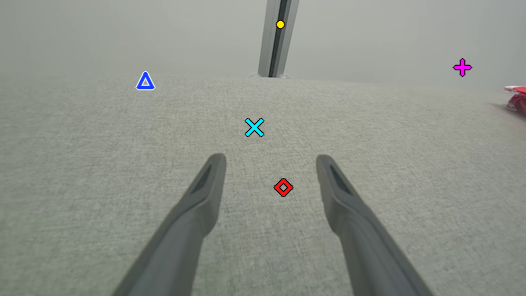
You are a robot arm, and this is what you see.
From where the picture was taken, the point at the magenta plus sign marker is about 71 centimeters away.
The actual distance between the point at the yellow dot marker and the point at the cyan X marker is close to 45 centimeters.
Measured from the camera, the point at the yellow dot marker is 55 centimeters away.
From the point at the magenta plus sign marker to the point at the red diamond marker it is 89 centimeters.
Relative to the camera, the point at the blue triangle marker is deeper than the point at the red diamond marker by 10 centimeters.
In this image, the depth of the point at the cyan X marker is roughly 19 centimeters.
